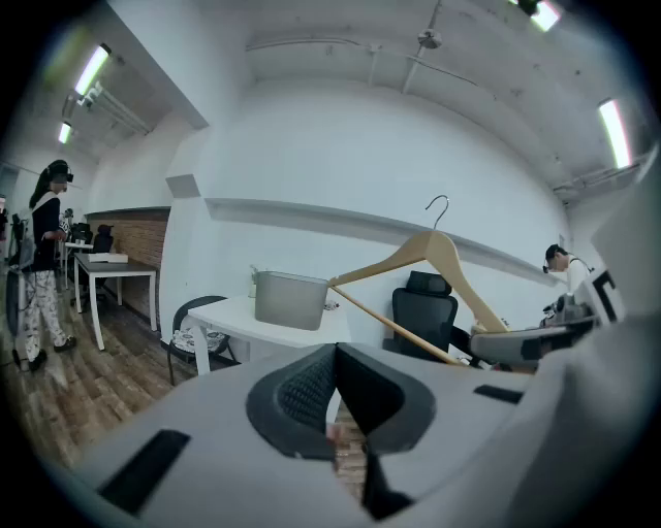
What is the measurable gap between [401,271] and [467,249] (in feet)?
2.413

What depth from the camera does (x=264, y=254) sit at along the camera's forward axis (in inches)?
46.71

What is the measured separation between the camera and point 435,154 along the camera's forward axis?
1043 millimetres

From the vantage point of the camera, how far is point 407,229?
1.188 meters

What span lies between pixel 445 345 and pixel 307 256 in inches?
49.86

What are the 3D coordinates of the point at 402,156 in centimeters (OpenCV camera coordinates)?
(56.5, -87.2, 104.1)

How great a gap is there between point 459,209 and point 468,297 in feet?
4.382

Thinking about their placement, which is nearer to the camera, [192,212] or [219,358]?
[192,212]

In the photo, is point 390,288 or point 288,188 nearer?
point 288,188

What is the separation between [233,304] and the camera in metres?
0.838

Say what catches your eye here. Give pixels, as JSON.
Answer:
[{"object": "person", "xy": [39, 268]}]

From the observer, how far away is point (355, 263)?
1.182m

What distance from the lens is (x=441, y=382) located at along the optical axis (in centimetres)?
5.0

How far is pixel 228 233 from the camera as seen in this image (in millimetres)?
1192

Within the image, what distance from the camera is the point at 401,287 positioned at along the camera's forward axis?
1.177 metres

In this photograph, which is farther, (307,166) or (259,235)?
(259,235)

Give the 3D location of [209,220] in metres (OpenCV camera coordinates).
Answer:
(-1.086, -0.394, 1.147)

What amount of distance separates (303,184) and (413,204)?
2.693 ft
